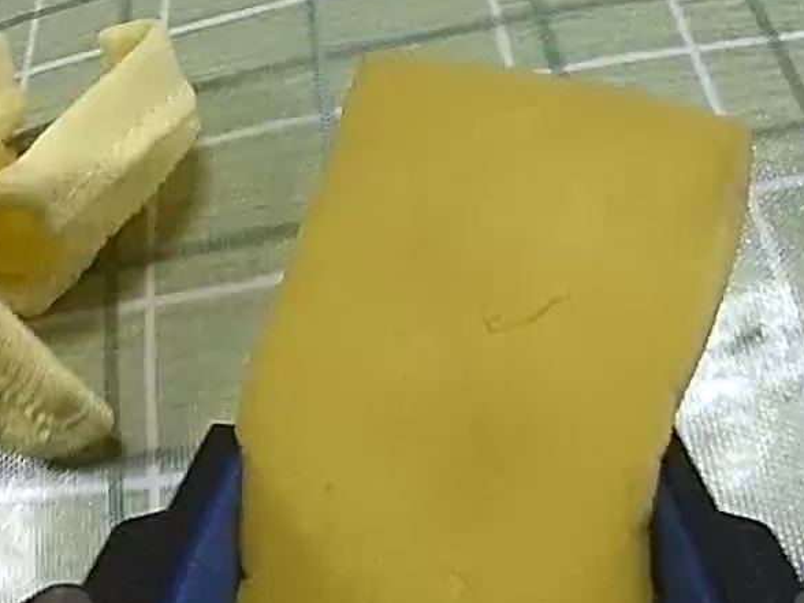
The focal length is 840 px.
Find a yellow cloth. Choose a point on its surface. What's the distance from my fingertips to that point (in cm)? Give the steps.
Where the fingertips would meet: pixel (443, 461), depth ≈ 12.9 cm
Yellow cloth: pixel (507, 270), depth ≈ 11.2 cm
Ahead = object depth − fingertip depth = 11.2 − 12.9 = -1.7 cm
Right of the fingertips ≈ 0.8 cm
Down from the fingertips ≈ -3.1 cm
Total distance = √(ahead² + right² + down²) = √((-1.7)² + 0.8² + (-3.1)²) = 3.6 cm
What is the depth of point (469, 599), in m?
0.100
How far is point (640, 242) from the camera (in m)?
0.112
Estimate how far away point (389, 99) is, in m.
0.123
